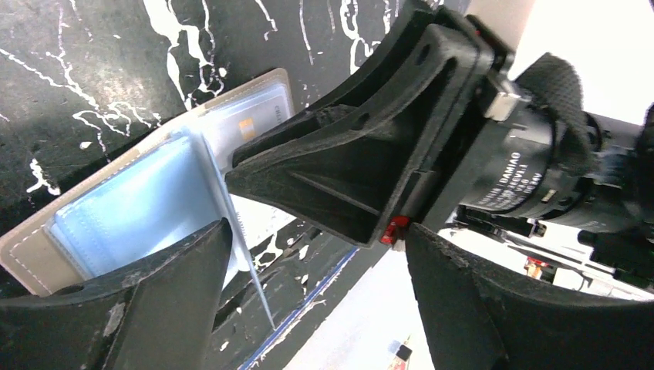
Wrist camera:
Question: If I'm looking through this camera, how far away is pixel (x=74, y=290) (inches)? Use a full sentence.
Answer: The estimated depth of pixel (x=74, y=290) from the camera is 3.0 inches.

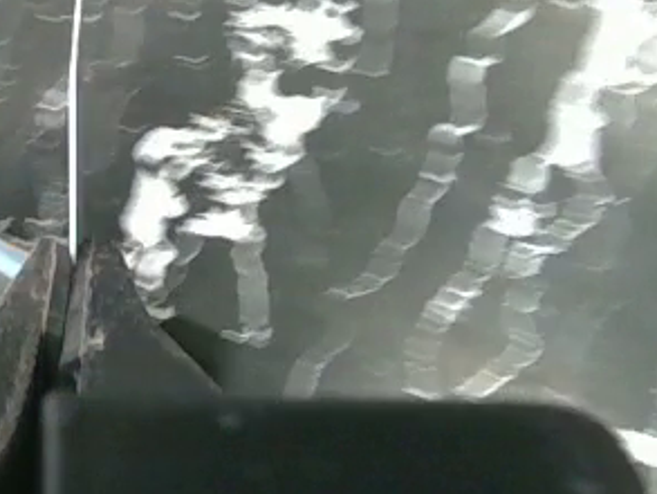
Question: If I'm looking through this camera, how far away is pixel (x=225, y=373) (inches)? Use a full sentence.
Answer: The estimated depth of pixel (x=225, y=373) from the camera is 15.3 inches.

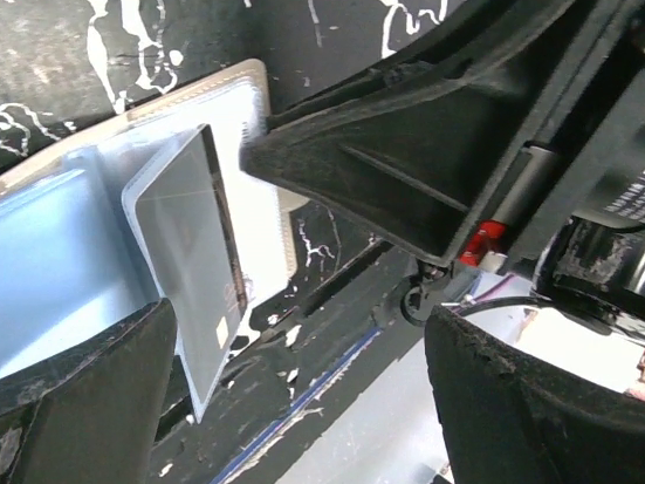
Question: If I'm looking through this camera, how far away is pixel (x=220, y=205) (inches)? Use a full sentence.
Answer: The estimated depth of pixel (x=220, y=205) from the camera is 7.3 inches.

